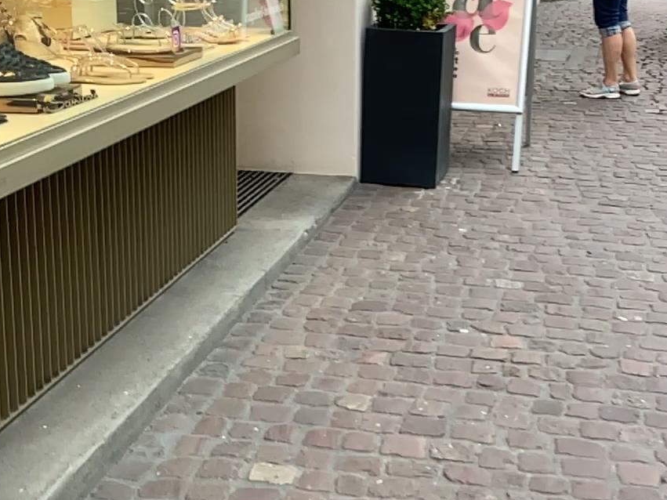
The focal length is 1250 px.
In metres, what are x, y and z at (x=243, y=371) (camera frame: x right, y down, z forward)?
(-0.25, 0.34, 3.53)

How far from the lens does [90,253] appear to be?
11.1 feet

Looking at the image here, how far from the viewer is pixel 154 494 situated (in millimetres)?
2873

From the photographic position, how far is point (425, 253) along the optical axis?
4596mm

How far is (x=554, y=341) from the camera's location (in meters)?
3.79

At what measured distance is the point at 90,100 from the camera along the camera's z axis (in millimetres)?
2814

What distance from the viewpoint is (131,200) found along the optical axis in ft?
11.9

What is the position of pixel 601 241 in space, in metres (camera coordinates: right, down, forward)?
(1.02, -0.03, 4.79)

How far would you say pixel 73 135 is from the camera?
265cm

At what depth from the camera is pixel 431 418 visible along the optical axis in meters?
3.26

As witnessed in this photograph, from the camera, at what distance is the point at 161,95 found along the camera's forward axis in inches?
121
